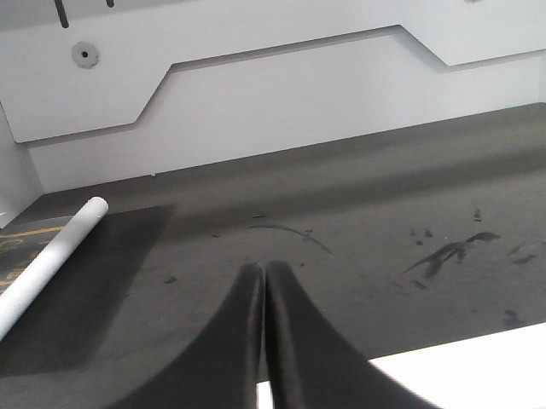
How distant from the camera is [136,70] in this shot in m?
0.895

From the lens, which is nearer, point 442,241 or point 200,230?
point 442,241

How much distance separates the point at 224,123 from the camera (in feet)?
3.202

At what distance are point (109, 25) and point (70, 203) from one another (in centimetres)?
37.5

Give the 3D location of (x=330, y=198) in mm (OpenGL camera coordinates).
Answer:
(109, -19, -679)

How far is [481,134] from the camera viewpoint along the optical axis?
87.2cm

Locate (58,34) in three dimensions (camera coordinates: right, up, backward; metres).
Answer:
(-0.411, 0.308, -0.854)

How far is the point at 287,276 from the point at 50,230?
0.730 meters

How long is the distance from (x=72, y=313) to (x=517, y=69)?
1.063m

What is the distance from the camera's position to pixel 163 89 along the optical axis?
3.059 feet

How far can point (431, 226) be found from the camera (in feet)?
1.768

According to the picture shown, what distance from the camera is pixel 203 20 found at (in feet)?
2.882

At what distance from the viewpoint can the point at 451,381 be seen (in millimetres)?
292

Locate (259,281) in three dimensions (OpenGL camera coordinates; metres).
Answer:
(-0.001, -0.023, -0.104)

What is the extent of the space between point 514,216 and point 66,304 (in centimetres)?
55.5

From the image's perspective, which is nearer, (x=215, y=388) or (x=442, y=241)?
(x=215, y=388)

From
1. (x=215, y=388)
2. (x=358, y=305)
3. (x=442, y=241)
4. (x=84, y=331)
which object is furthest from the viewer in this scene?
(x=442, y=241)

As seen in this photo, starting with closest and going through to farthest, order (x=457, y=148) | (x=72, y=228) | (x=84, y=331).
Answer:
(x=84, y=331) → (x=72, y=228) → (x=457, y=148)

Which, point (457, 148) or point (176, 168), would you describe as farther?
point (176, 168)

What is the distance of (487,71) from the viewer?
1.003m

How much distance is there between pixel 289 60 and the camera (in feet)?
3.090

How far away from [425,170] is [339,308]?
15.95 inches

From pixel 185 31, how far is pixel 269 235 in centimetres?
51.7
